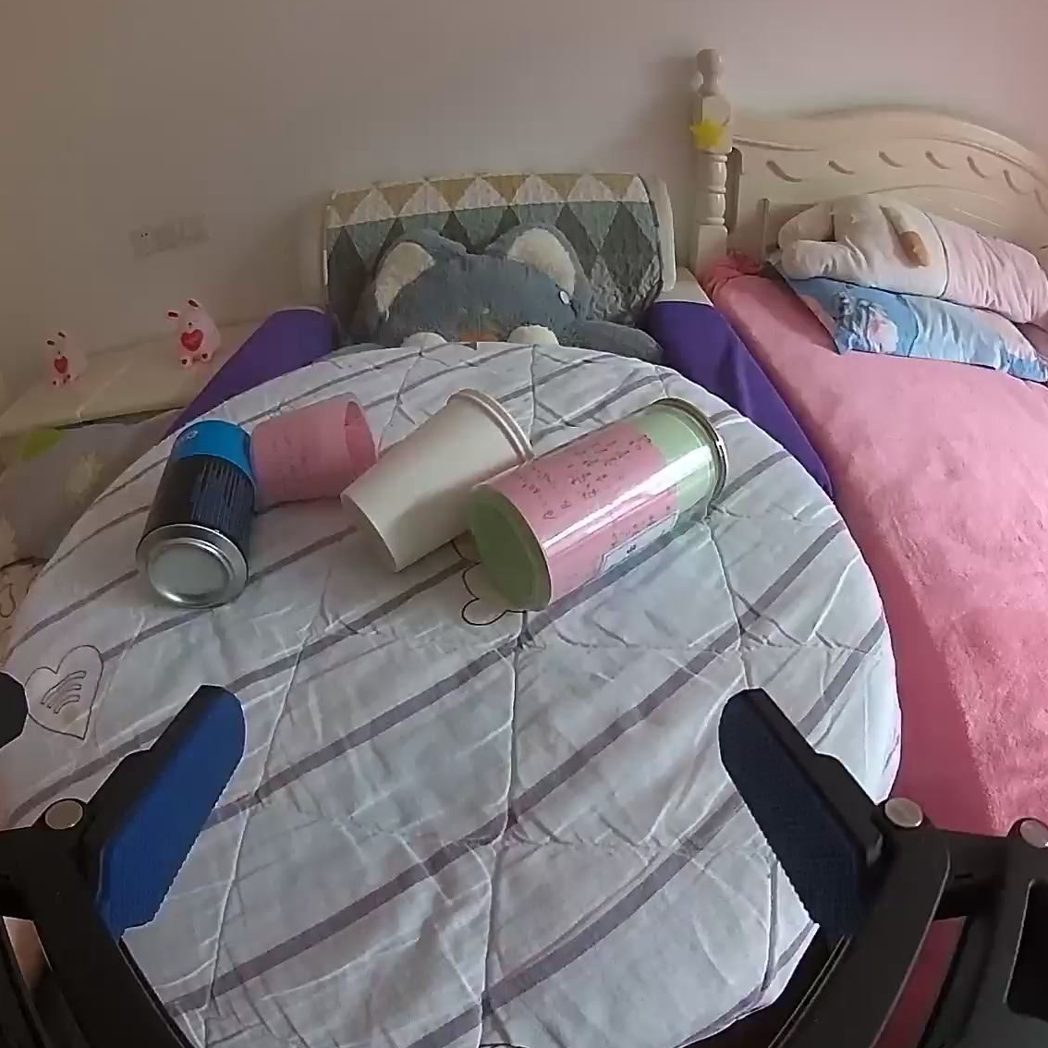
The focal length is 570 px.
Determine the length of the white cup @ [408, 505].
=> 4.0 inches.
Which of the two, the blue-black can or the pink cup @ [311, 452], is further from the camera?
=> The pink cup.
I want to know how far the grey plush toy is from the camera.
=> 37.0 inches.
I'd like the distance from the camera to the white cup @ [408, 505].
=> 11.4 inches.
